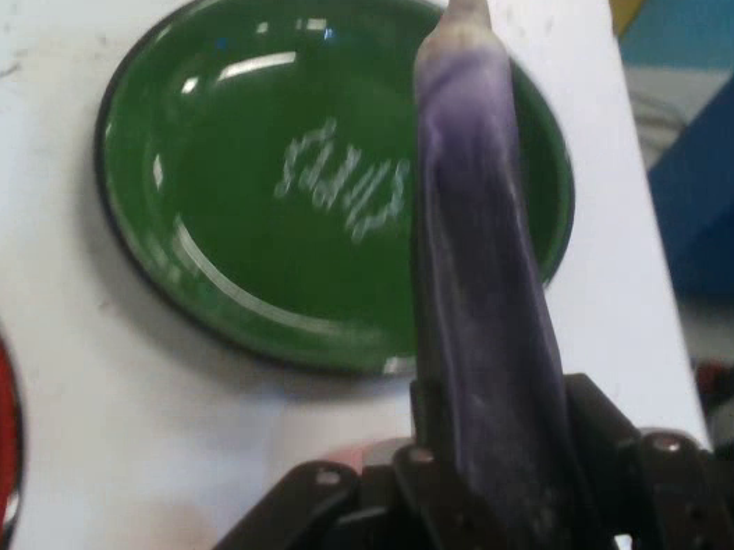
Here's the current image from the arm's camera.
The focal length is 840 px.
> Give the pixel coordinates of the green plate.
<197, 295>
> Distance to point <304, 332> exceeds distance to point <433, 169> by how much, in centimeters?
18.5
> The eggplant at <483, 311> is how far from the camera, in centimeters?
17.6
